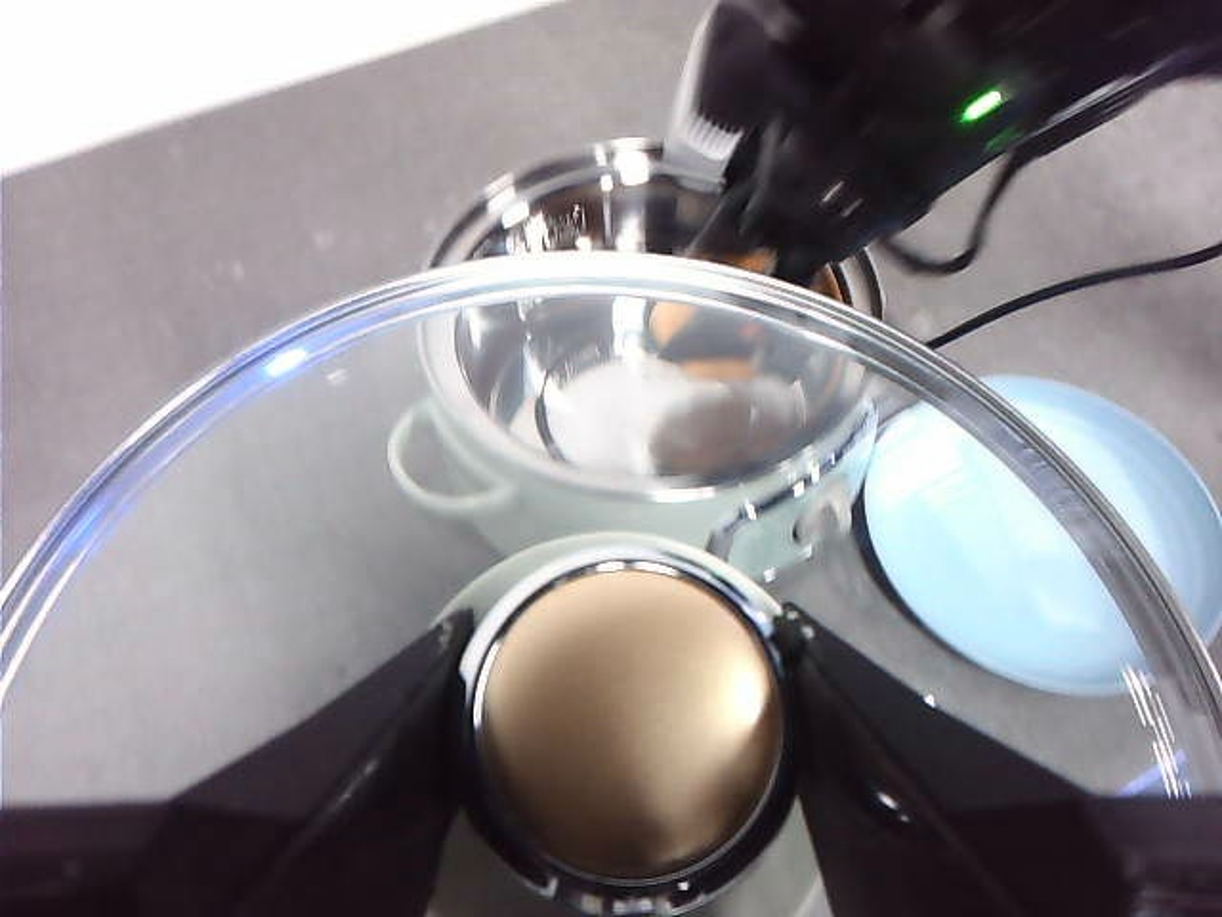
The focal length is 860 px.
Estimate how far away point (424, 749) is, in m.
0.108
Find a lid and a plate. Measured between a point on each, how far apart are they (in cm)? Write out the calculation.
Lid: pixel (249, 558), depth ~ 52.4 cm
Plate: pixel (974, 553), depth ~ 50.7 cm
Gap across the image ~ 43.0 cm
Depth gap = 52.4 - 50.7 = 1.7 cm
Straight-line distance = sqrt(gap across the image**2 + depth gap**2) = sqrt(43.0**2 + 1.7**2) = 43.0 cm
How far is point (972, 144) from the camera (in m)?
0.267
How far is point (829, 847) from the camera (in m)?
0.109
